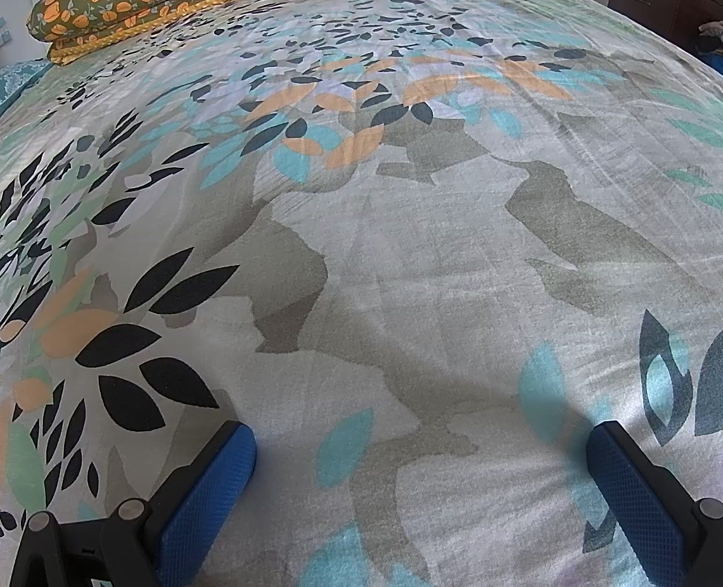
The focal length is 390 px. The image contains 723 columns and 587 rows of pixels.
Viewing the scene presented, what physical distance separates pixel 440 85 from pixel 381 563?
0.27 meters

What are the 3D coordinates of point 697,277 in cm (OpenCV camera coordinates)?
(14.7, -0.9, 12.3)

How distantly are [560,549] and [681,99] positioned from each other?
0.36 m

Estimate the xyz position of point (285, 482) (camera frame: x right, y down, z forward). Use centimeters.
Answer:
(-2.4, 5.4, 10.1)

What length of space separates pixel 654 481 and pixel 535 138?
0.19 metres

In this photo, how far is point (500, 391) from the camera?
111 mm

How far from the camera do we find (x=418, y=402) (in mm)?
112

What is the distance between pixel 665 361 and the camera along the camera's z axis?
0.10 metres

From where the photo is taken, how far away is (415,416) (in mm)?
110

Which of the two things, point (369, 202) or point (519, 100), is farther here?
point (519, 100)

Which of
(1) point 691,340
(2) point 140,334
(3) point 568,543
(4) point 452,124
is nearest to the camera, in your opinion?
(3) point 568,543

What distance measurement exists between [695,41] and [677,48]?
111.1 centimetres

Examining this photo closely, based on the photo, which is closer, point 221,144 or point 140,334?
point 140,334

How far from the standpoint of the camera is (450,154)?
0.609 feet

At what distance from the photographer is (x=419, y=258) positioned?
0.15 meters

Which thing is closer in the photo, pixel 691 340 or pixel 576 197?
pixel 691 340

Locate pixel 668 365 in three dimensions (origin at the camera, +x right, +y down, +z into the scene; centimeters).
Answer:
(10.8, 2.5, 10.4)

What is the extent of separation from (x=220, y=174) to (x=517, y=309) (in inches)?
6.65

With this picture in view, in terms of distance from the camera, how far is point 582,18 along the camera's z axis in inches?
14.37

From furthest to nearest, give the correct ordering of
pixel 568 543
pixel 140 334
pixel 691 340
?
pixel 140 334 → pixel 691 340 → pixel 568 543

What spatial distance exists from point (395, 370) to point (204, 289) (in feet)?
0.28

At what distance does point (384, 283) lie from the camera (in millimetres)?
142

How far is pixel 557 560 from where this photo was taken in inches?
3.02
